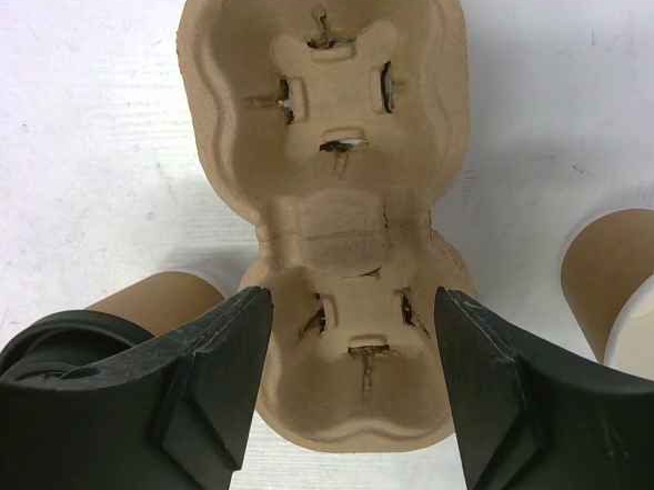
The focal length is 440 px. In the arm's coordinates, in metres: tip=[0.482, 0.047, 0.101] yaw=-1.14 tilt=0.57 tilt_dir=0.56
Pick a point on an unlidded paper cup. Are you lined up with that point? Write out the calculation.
Unlidded paper cup: at (635, 276)
Going straight down, the gripper lands at: (351, 246)
Gap right in the image ~ 0.101 m
Gap up in the image ~ 0.000 m
Image right, in the arm's axes = (cos(yaw), sin(yaw)) = (cos(-1.14), sin(-1.14)) = (0.418, -0.909)
Image up, in the arm's axes = (-sin(yaw), cos(yaw)) = (0.909, 0.418)
Move = gap right * image right + gap up * image up = 0.101 * (0.418, -0.909) + 0.000 * (0.909, 0.418) = (0.042, -0.092) m
Goal = tip + move = (0.482, 0.047) + (0.042, -0.092) = (0.524, -0.045) m
Distance to move = sqrt(0.042**2 + (-0.092)**2) = 0.101 m
Lined up (within 0.02 m)? 0.101 >= 0.02, so no
